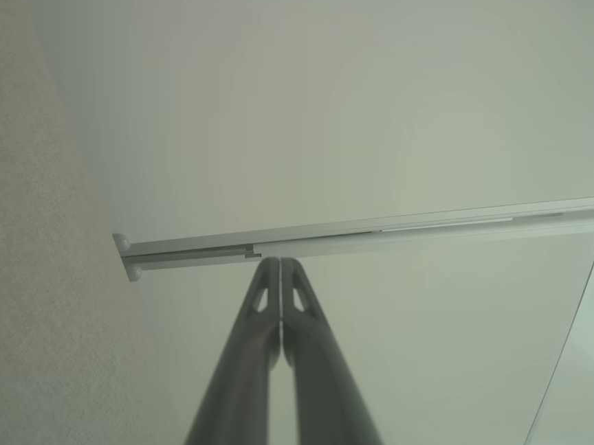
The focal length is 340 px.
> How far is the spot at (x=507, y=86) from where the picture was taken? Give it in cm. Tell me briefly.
About 60.5 cm from the camera.
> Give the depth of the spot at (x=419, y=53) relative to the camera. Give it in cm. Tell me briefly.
It's roughly 57.2 cm from the lens.
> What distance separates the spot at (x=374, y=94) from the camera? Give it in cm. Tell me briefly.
Estimated at 59.0 cm.
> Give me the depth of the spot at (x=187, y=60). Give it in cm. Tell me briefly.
The spot at (x=187, y=60) sits about 54.2 cm away.
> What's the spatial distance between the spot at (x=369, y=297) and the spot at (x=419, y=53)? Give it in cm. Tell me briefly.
Approximately 48.5 cm.
